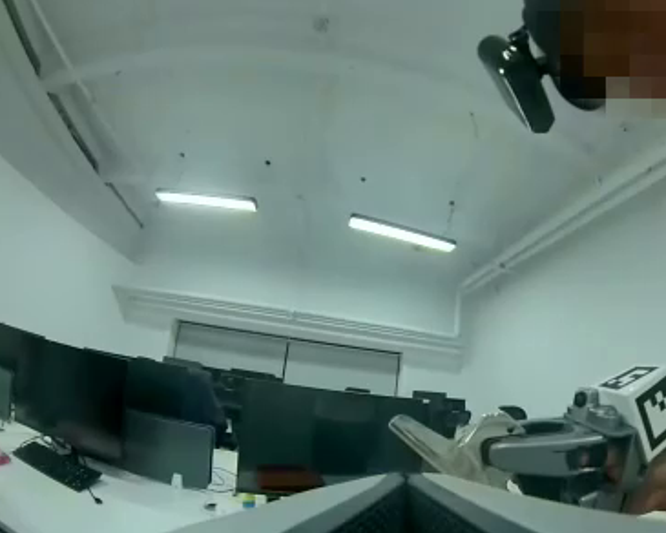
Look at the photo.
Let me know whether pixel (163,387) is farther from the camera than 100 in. no
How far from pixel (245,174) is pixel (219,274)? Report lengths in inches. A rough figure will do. approx. 64 in
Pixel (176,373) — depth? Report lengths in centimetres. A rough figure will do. approx. 115 cm
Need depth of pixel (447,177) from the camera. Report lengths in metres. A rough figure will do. approx. 2.86 m
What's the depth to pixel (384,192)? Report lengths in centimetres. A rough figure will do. approx. 334 cm
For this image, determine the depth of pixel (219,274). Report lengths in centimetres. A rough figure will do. approx. 437 cm
